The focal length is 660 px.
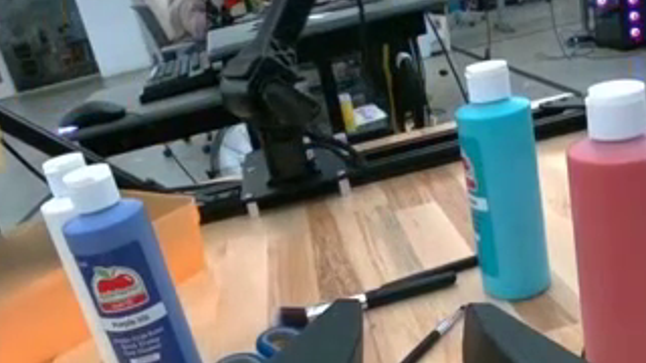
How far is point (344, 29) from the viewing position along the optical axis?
50.56 inches

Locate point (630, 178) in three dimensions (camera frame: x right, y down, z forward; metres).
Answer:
(0.139, -0.001, 0.290)

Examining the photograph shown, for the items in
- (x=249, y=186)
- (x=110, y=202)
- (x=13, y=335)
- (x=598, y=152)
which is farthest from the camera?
(x=249, y=186)

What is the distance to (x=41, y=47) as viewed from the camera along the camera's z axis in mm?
4658

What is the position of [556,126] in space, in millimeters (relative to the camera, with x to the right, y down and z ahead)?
(276, -65, 766)

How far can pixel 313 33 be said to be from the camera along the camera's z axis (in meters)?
1.283

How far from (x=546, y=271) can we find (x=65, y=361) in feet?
1.244

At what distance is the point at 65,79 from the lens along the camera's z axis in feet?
15.495

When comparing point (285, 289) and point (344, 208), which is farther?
point (344, 208)

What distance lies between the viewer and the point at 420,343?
0.420 meters

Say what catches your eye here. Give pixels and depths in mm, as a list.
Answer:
- tray [29,325]: 519 mm

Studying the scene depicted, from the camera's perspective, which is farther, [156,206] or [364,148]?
[364,148]

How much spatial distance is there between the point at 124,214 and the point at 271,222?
33.6 centimetres

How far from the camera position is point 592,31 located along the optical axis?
474.6cm

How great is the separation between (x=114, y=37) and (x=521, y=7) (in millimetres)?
3111

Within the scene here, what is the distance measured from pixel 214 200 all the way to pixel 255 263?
0.172m

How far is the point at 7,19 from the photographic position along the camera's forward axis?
4591 mm

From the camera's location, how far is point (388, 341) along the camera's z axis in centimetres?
44.0
